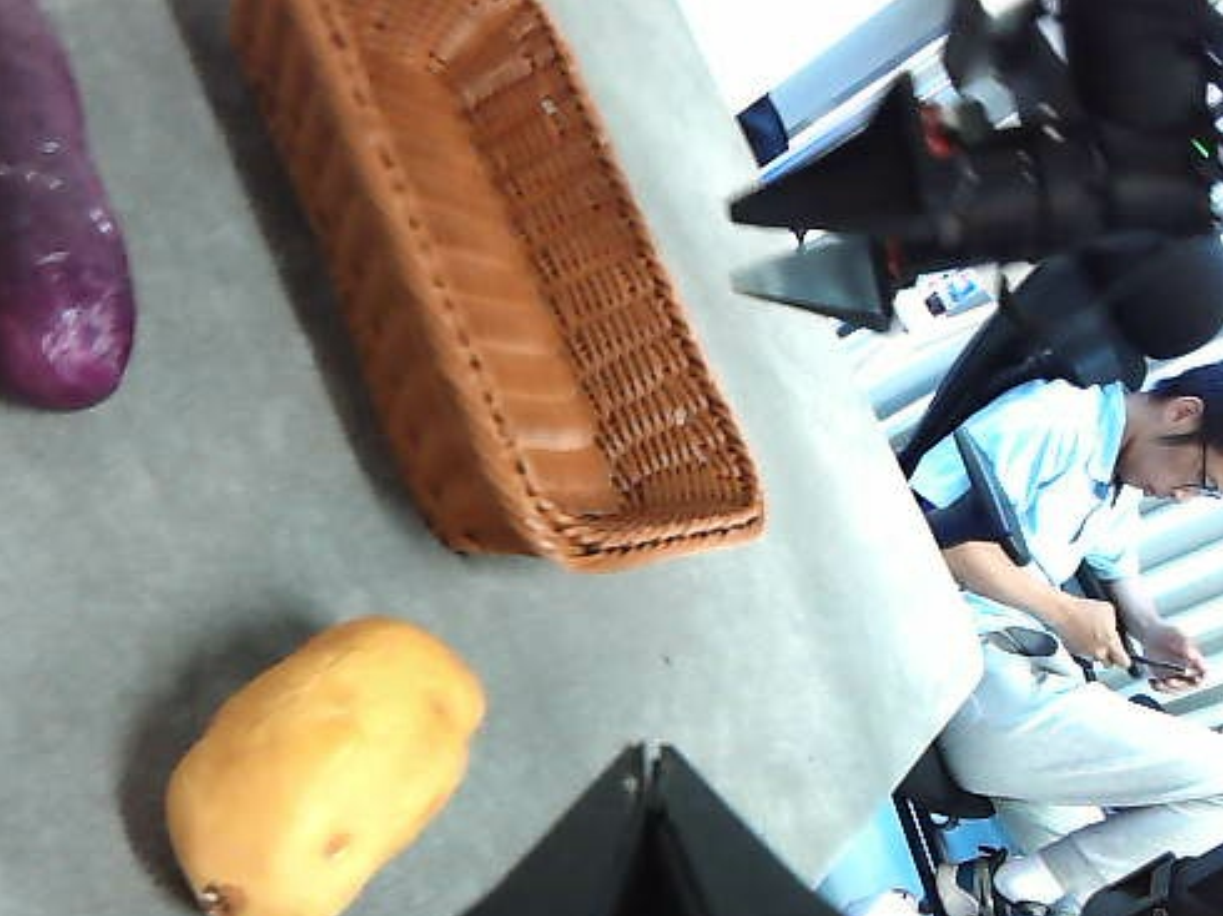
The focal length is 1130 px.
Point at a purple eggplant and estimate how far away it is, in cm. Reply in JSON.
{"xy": [18, 195], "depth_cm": 27.9}
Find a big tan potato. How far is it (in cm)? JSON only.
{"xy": [318, 767], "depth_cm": 25.7}
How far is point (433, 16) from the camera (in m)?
0.513
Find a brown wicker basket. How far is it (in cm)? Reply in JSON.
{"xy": [495, 255], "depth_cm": 52.0}
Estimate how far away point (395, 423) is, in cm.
40.1
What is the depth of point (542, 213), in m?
0.538
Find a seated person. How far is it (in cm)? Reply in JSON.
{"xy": [1039, 465], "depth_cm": 179.8}
